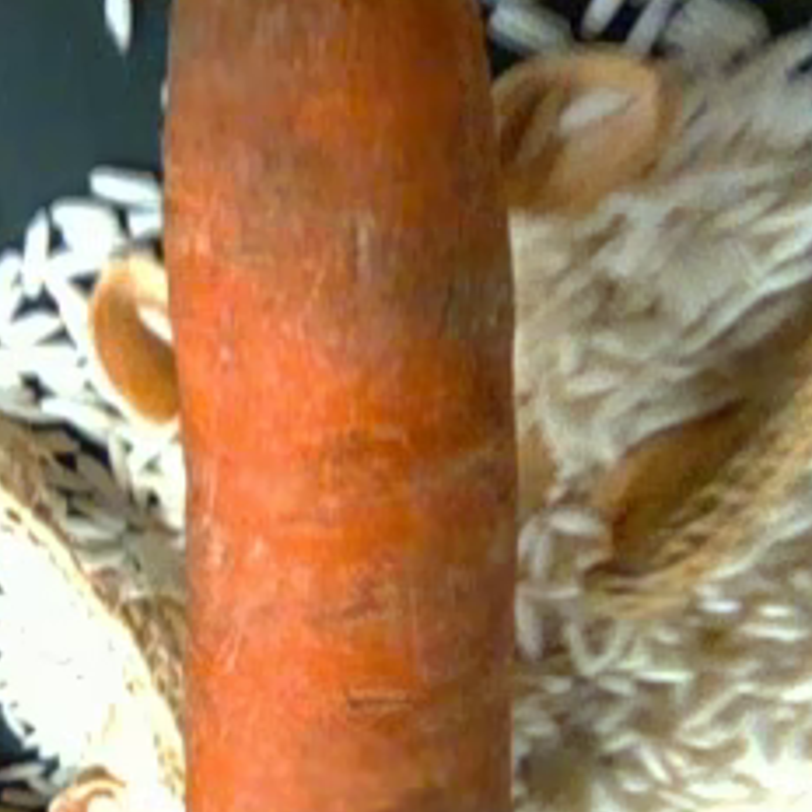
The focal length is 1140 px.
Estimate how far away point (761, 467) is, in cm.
10.5
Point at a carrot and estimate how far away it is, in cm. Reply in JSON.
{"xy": [334, 173], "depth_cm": 7.3}
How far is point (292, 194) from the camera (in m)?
0.074
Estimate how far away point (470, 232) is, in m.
0.076
